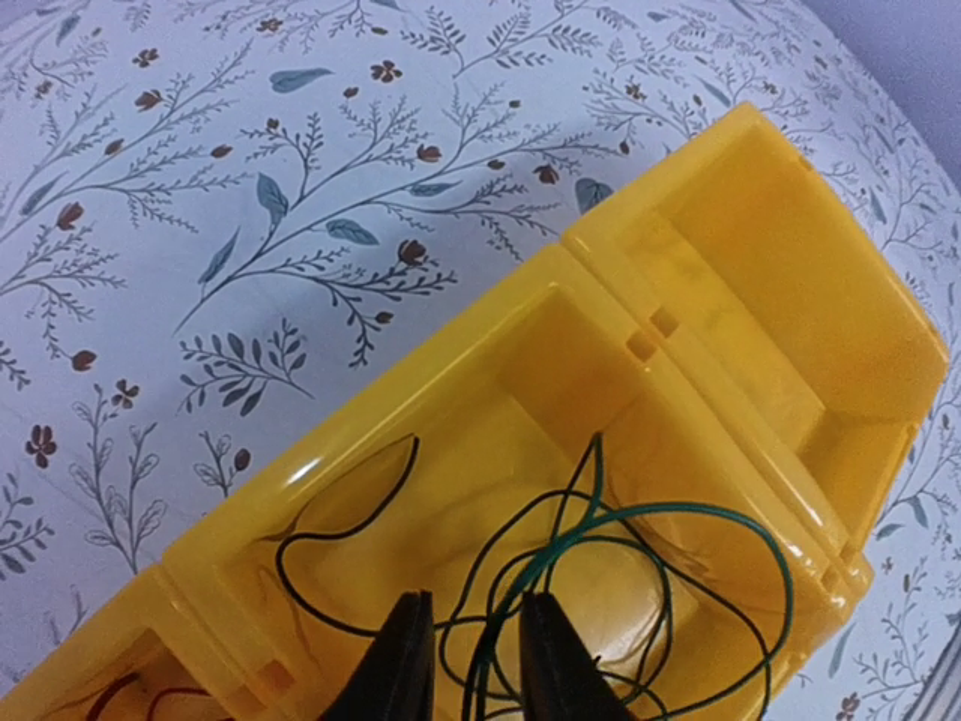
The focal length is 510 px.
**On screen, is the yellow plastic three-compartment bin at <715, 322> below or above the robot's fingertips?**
above

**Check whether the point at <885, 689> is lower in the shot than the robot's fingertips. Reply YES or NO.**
YES

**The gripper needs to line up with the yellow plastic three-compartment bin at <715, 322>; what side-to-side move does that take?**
right by 4.3 inches

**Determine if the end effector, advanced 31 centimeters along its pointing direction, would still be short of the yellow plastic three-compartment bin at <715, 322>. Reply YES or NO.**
NO

